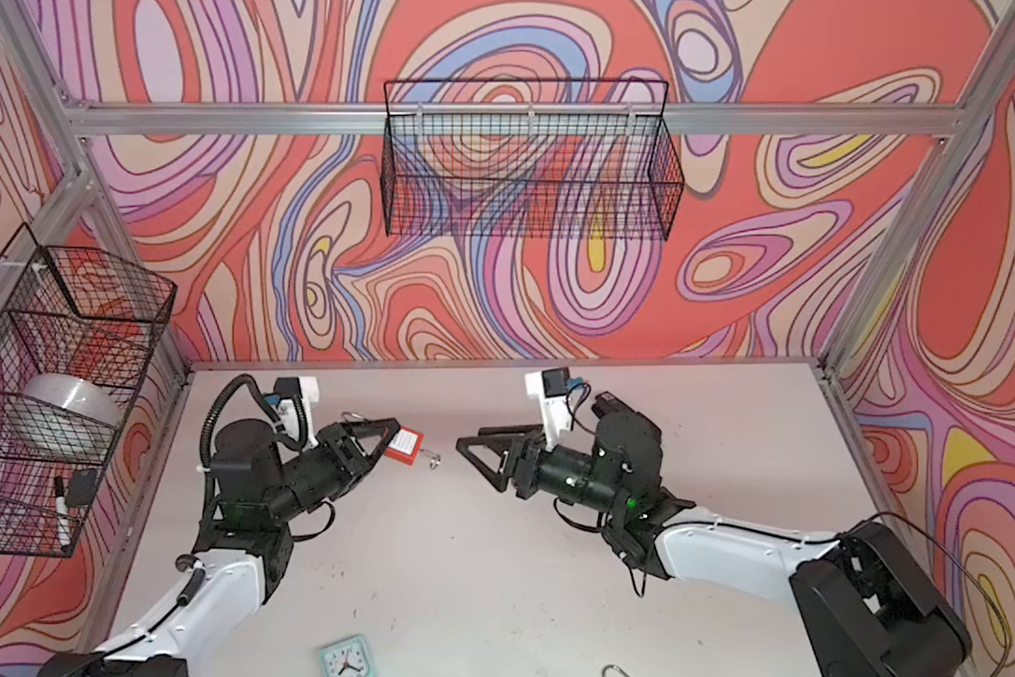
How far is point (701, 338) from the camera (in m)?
1.26
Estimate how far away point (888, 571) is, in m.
0.52
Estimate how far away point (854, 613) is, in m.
0.50
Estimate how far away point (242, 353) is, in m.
1.26
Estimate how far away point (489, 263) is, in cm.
113.0
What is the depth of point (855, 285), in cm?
117.2
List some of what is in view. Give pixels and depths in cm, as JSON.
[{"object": "mint green alarm clock", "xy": [349, 671], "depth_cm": 85.6}]
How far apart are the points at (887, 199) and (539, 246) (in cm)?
53.6
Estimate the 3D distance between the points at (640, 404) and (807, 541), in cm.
65.4
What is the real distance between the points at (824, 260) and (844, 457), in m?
0.33
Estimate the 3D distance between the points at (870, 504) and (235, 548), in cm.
93.4
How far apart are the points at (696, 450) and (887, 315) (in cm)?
39.5
